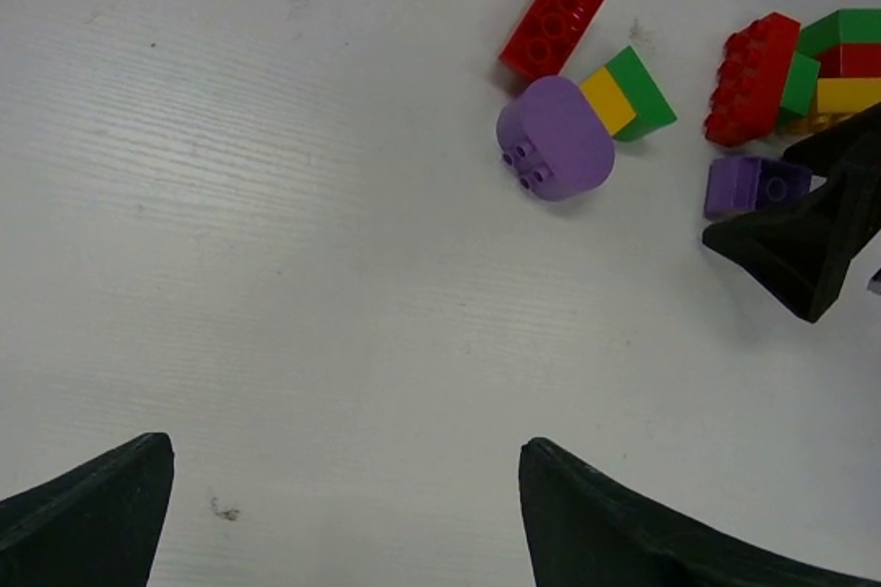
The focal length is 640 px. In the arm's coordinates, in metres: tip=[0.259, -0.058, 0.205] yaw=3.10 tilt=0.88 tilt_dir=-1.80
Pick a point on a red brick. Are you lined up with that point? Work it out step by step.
Red brick: pixel (553, 23)
Going straight down, the gripper lands at: (273, 399)
Offset right in the image ≈ 0.144 m
Offset up in the image ≈ 0.200 m
Image right, in the arm's axes = (cos(yaw), sin(yaw)) = (cos(3.10), sin(3.10)) = (-0.999, 0.042)
Image up, in the arm's axes = (-sin(yaw), cos(yaw)) = (-0.042, -0.999)
Move = offset right × image right + offset up × image up = 0.144 × (-0.999, 0.042) + 0.200 × (-0.042, -0.999) = (-0.152, -0.194) m
Target = tip + move = (0.259, -0.058) + (-0.152, -0.194) = (0.107, -0.252) m
Length of the move = √((-0.152)² + (-0.194)²) = 0.246 m
Lined up (within 0.02 m)? 0.246 ≥ 0.02, so no
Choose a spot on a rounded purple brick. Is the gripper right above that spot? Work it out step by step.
Rounded purple brick: pixel (553, 135)
Going straight down, the gripper lands at: (273, 399)
Offset right in the image ≈ 0.138 m
Offset up in the image ≈ 0.136 m
Image right, in the arm's axes = (cos(yaw), sin(yaw)) = (cos(3.10), sin(3.10)) = (-0.999, 0.042)
Image up, in the arm's axes = (-sin(yaw), cos(yaw)) = (-0.042, -0.999)
Move = offset right × image right + offset up × image up = 0.138 × (-0.999, 0.042) + 0.136 × (-0.042, -0.999) = (-0.144, -0.130) m
Target = tip + move = (0.259, -0.058) + (-0.144, -0.130) = (0.115, -0.188) m
Length of the move = √((-0.144)² + (-0.130)²) = 0.194 m
Lined up (within 0.02 m)? 0.194 ≥ 0.02, so no
